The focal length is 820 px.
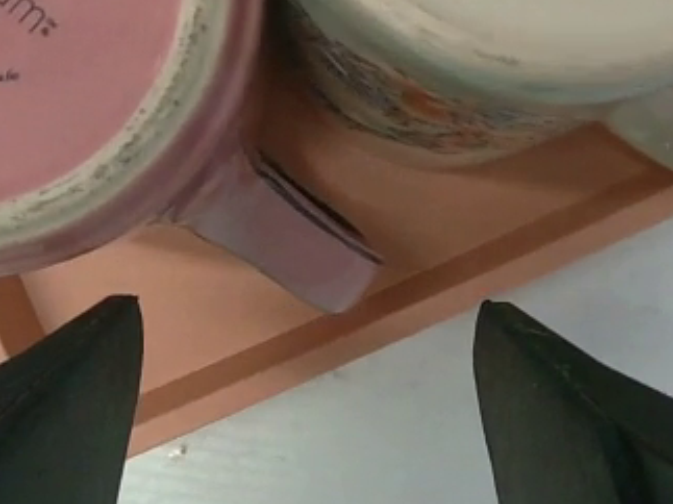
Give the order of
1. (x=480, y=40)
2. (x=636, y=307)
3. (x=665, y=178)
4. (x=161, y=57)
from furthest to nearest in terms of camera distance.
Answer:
(x=636, y=307) > (x=665, y=178) > (x=161, y=57) > (x=480, y=40)

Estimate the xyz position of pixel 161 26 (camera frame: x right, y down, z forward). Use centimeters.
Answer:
(-2.4, -3.1, 11.0)

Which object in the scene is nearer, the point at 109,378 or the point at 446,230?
the point at 109,378

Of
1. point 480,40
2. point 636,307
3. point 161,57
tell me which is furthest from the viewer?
point 636,307

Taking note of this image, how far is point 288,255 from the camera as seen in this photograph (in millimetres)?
161

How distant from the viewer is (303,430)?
0.251 metres

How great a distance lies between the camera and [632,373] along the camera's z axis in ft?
0.829

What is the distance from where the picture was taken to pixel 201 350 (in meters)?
0.235

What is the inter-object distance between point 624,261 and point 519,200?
0.138 feet

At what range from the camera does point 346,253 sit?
0.171 metres

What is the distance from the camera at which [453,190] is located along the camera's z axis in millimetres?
232

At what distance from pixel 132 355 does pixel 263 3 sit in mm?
66

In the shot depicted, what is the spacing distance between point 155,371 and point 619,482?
0.173 meters

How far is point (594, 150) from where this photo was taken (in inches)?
9.09

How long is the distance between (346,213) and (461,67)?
0.461 ft

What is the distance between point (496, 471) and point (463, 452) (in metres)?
0.122

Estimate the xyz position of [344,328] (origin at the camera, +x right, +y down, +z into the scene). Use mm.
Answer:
(2, 20, 219)

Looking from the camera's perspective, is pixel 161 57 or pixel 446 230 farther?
pixel 446 230

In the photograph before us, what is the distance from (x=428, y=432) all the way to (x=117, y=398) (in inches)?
5.39

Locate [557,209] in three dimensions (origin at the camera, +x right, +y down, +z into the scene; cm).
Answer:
(6.2, -1.2, 23.2)

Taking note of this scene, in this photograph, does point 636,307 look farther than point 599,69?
Yes

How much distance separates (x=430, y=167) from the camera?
22.2 centimetres

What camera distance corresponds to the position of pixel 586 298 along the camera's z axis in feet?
0.818
